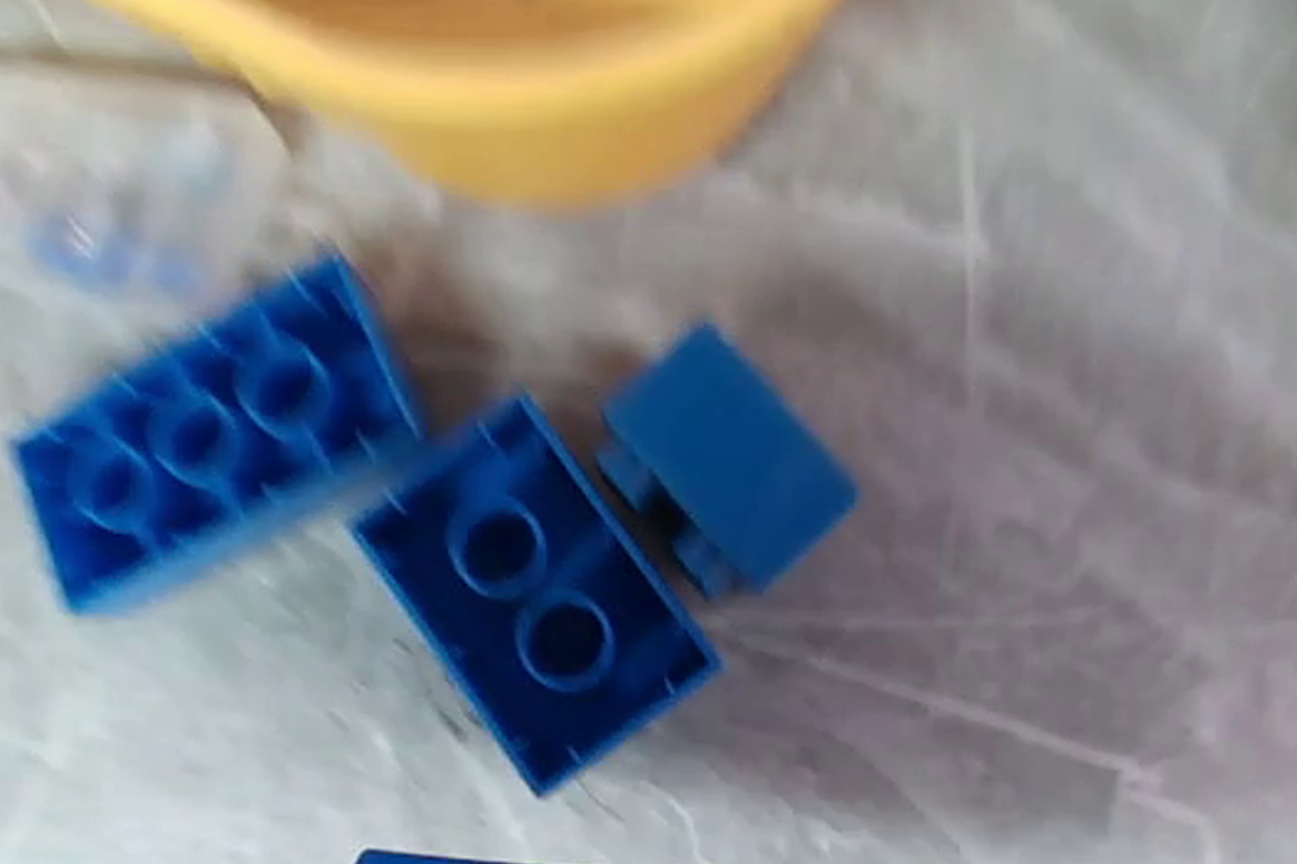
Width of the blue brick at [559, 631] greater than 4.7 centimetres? no
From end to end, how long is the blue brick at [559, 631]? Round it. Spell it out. five centimetres
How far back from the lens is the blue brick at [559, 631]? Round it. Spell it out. fifteen centimetres
